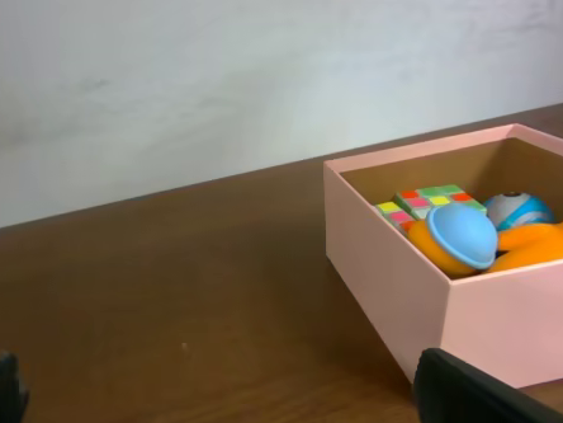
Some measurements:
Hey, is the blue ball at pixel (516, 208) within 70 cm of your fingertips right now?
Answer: yes
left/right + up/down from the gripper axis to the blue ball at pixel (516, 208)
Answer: right by 24.4 cm, down by 6.3 cm
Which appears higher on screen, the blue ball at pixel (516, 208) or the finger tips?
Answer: the blue ball at pixel (516, 208)
